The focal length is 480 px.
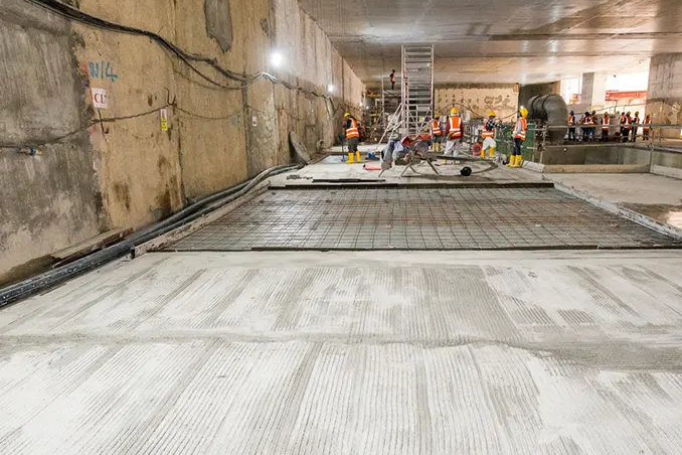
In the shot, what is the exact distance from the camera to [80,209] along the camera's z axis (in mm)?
4260

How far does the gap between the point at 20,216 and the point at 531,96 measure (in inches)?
1408

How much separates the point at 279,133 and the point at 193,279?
24.6ft

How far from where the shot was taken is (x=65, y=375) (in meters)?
2.25

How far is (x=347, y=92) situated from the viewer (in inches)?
987

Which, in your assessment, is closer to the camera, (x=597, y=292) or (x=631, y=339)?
(x=631, y=339)

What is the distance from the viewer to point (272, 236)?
4.79 m

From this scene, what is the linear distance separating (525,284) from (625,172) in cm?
883

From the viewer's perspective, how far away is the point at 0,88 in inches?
137

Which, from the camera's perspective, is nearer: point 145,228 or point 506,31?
point 145,228

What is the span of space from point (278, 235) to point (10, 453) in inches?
127

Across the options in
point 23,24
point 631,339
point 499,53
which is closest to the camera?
point 631,339

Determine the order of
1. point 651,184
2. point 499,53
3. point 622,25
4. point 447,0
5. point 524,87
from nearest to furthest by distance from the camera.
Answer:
point 651,184 → point 447,0 → point 622,25 → point 499,53 → point 524,87

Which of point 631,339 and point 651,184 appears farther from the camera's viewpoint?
point 651,184

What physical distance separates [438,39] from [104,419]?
718 inches

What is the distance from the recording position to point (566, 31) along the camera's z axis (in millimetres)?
15793

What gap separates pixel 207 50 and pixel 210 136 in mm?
1138

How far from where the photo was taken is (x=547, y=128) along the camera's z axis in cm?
1289

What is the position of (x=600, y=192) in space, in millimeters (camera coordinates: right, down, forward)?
(3939, -520, 6928)

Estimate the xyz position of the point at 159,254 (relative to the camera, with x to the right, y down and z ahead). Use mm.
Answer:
(-1533, 242, 4258)

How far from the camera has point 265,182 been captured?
8183 mm

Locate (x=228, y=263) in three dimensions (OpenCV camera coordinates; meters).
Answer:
(-0.87, 0.30, 3.89)

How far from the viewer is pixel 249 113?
876 centimetres
